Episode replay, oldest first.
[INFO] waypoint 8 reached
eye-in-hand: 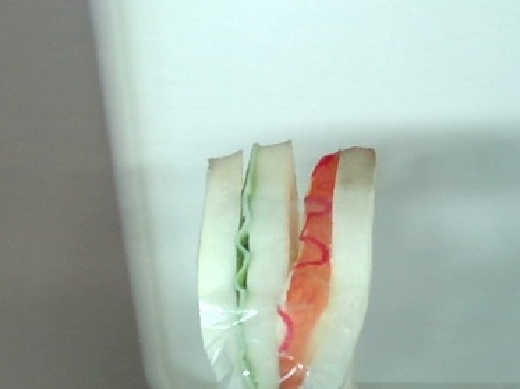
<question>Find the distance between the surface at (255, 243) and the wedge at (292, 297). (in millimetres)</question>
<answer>20</answer>
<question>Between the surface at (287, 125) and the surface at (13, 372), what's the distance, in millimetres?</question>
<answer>212</answer>
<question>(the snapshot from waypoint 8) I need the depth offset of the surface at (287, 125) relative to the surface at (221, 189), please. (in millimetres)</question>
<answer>86</answer>
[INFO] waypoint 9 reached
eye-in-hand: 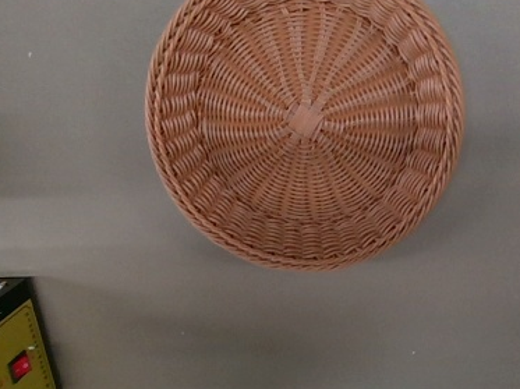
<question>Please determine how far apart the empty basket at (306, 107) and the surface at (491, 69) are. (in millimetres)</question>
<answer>183</answer>
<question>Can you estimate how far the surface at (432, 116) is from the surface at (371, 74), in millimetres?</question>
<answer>71</answer>
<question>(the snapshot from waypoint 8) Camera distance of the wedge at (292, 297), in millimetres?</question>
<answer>145</answer>
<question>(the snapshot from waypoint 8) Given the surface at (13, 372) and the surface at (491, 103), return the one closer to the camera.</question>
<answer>surface at (491, 103)</answer>
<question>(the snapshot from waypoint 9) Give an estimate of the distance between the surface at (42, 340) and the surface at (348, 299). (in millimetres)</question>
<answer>376</answer>
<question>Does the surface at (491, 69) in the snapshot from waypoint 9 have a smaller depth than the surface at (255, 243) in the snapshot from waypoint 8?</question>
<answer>No</answer>
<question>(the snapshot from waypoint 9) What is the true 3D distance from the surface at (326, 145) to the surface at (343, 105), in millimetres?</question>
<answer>44</answer>
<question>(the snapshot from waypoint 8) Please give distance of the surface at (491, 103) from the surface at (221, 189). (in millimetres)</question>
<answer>140</answer>
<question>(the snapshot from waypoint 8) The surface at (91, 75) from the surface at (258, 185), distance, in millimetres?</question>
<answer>136</answer>
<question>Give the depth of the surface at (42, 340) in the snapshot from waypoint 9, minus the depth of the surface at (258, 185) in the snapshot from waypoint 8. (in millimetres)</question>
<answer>512</answer>
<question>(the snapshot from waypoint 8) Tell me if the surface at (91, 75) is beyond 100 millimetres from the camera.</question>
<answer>Yes</answer>
